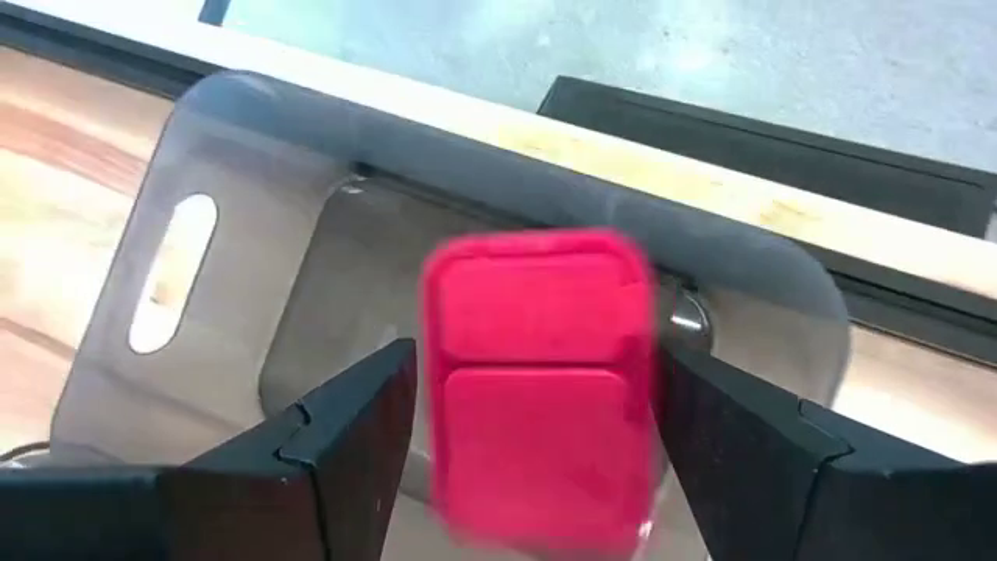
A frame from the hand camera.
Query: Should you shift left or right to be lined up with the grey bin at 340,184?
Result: left
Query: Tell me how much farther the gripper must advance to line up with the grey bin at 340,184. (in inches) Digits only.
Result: 5.3
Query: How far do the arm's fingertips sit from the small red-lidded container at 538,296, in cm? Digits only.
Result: 2.1
